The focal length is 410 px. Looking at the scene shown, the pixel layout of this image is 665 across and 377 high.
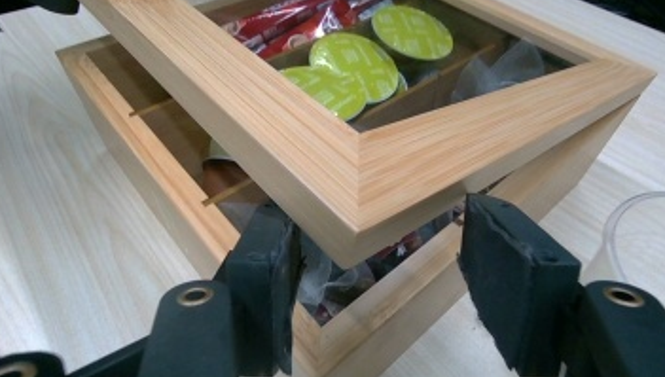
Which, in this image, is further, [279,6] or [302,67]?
[279,6]

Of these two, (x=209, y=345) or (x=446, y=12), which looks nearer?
(x=209, y=345)

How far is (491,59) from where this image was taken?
24.2cm

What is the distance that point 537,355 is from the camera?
2.81 inches

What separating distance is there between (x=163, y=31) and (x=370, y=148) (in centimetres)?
7.9

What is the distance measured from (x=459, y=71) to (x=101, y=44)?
202 millimetres

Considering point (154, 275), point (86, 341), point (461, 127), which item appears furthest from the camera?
point (154, 275)

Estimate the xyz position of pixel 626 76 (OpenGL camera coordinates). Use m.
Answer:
(0.147, 0.056, -0.200)

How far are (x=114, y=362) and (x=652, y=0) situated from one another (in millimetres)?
2099

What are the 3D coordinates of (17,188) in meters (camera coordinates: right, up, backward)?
(-0.196, 0.000, -0.262)

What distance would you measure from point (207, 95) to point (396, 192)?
0.170 feet

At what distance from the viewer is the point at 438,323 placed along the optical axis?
20.9 centimetres

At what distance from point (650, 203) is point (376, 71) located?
14.9 cm

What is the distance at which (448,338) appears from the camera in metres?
0.203

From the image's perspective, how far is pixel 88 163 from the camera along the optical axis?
277mm

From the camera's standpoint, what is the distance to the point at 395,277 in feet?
0.461

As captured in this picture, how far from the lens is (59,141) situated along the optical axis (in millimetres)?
291

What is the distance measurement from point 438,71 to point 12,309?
26.5 centimetres

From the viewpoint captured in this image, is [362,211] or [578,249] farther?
[578,249]

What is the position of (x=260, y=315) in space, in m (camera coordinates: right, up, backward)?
(-0.012, -0.022, -0.070)

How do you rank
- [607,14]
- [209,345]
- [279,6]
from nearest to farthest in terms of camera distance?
1. [209,345]
2. [279,6]
3. [607,14]

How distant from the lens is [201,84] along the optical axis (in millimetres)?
104

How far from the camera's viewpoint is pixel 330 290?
0.173 meters
